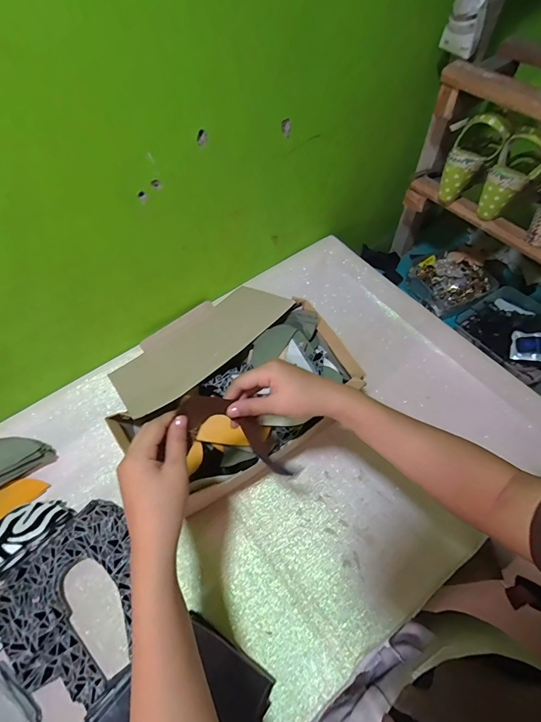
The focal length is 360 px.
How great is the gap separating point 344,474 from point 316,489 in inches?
1.99

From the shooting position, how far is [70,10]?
1.139ft

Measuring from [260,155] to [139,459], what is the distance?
0.51m

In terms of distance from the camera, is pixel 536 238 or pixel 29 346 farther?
pixel 536 238

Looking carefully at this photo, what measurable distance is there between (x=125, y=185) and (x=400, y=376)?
527mm

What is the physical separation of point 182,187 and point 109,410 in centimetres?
38.6

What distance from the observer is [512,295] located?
0.80 meters

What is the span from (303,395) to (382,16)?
67.3 centimetres

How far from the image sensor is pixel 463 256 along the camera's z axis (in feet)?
2.79

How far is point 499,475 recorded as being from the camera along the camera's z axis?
33.7cm

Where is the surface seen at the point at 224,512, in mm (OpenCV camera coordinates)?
(-68, 222, 524)

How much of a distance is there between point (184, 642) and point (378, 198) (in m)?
0.93

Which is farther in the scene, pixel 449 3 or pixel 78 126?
pixel 449 3

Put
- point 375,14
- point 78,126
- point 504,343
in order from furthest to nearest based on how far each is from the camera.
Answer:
point 504,343
point 375,14
point 78,126

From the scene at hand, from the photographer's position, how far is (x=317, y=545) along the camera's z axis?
50.4 centimetres

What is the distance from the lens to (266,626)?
0.46m

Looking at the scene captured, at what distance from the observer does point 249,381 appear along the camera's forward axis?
0.37 meters

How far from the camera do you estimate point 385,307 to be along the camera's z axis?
0.70 meters

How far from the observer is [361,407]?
0.37m

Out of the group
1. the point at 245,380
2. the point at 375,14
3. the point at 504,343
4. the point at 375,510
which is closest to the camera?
the point at 245,380

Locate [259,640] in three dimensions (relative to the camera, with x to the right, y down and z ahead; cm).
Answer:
(-1.3, 35.3, 45.0)

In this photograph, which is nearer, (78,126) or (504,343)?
(78,126)

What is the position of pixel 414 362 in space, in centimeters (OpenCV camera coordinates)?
(26.0, 0.2, 64.6)
